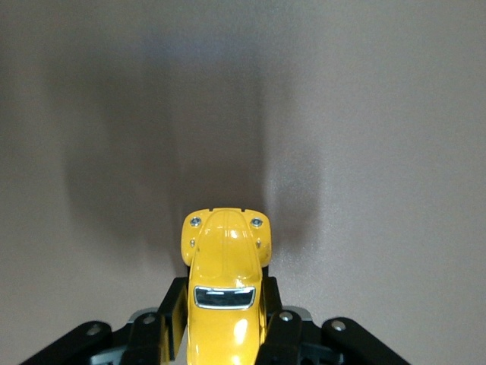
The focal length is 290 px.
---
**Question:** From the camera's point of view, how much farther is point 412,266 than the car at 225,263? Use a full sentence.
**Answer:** The range offset of point 412,266 beyond the car at 225,263 is 32 millimetres.

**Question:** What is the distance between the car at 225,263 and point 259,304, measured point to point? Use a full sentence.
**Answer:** The actual distance between the car at 225,263 and point 259,304 is close to 25 millimetres.

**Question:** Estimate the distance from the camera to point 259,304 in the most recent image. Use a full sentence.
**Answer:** Seen from the camera, point 259,304 in the most recent image lies at a depth of 138 millimetres.

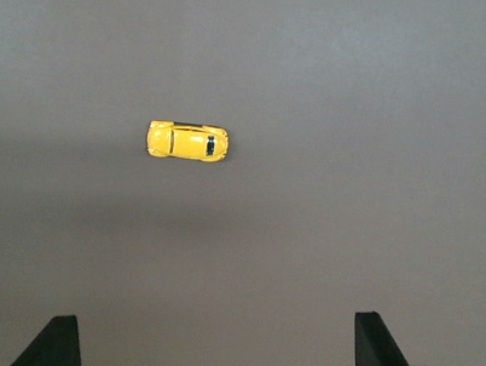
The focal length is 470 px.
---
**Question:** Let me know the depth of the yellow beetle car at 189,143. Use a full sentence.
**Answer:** The yellow beetle car at 189,143 lies at roughly 565 millimetres from the camera.

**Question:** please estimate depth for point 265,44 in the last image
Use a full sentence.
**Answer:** Point 265,44 in the last image sits 580 millimetres from the camera.

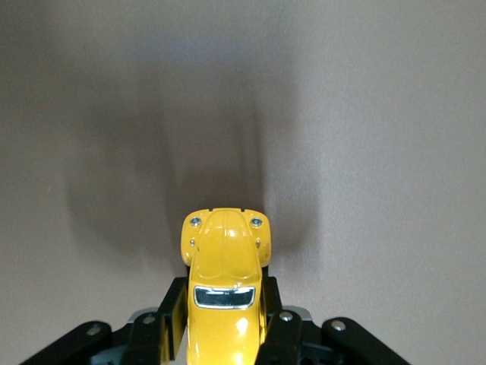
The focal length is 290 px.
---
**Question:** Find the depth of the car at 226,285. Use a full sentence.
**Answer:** From the look of it, the car at 226,285 is 135 millimetres from the camera.

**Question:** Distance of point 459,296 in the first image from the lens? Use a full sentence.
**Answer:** Seen from the camera, point 459,296 in the first image lies at a depth of 172 millimetres.

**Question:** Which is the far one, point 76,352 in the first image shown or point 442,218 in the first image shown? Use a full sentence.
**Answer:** Of point 76,352 in the first image shown and point 442,218 in the first image shown, the camera is farther from point 442,218 in the first image shown.

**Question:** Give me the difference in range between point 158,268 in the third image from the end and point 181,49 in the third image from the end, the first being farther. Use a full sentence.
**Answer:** The depth of point 158,268 in the third image from the end exceeds that of point 181,49 in the third image from the end by 23 millimetres.

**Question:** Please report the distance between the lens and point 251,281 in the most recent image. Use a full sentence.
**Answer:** Seen from the camera, point 251,281 in the most recent image lies at a depth of 136 millimetres.

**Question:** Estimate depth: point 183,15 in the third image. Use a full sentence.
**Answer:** The depth of point 183,15 in the third image is 147 millimetres.

